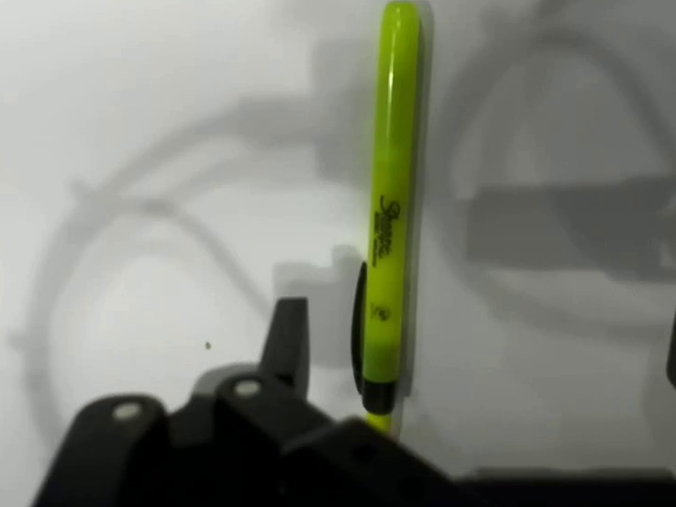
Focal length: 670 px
1. Next, the distance between the point at <67, 156> and the yellow highlighter seen at <395, 189>. Answer in m. Digits only.
0.103
2. How far is the point at <552, 74> from where the picture was taken, in m? Digits only.
0.197
3. What's the distance from my viewpoint to the yellow highlighter seen at <395, 189>, in m? Digits only.
0.203
4. camera to the point at <312, 116> distance pls
Answer in m. Digits only.
0.205
5. I'd like the distance from the camera to the point at <4, 396>. Answer in m. Digits only.
0.245
6. What distance separates the point at <530, 287> from the camera, in m? Digits only.
0.220
7. Find the real distance, not the image one, between the point at <461, 63> and the point at <4, 396>. Answer in m. Digits only.
0.195
